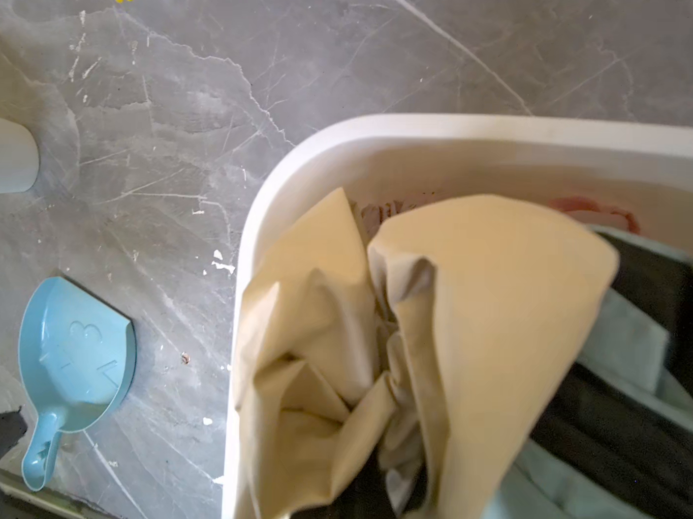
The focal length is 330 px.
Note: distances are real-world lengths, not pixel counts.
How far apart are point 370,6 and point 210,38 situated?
5.34 inches

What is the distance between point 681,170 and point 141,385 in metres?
0.41

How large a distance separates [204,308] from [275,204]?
22.1 cm

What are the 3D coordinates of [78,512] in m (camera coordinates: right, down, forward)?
(-0.311, 0.273, 0.380)

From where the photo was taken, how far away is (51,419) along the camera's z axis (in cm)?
34.8

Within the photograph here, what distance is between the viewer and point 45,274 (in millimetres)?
365

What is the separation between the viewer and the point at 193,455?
1.077ft

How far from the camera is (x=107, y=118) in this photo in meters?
0.31

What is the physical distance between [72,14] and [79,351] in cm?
32.0

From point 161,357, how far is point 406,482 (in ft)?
1.06

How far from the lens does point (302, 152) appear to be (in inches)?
4.27

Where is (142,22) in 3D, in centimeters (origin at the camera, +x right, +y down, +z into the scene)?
(-18.3, -19.7, 28.6)

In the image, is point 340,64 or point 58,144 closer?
point 340,64

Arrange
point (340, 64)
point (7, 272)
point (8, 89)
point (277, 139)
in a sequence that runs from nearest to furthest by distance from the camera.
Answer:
point (340, 64) → point (277, 139) → point (8, 89) → point (7, 272)

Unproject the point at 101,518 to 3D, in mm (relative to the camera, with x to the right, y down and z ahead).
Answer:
(-278, 273, 372)

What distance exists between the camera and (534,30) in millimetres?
203

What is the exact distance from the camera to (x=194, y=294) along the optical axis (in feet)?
1.00

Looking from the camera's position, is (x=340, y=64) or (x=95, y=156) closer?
(x=340, y=64)

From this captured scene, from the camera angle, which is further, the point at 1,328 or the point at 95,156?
the point at 1,328

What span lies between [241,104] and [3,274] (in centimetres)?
37.6

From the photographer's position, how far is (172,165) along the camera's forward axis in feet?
0.97

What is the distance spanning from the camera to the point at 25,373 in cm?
35.7

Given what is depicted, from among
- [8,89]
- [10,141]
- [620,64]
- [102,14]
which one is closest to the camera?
[620,64]
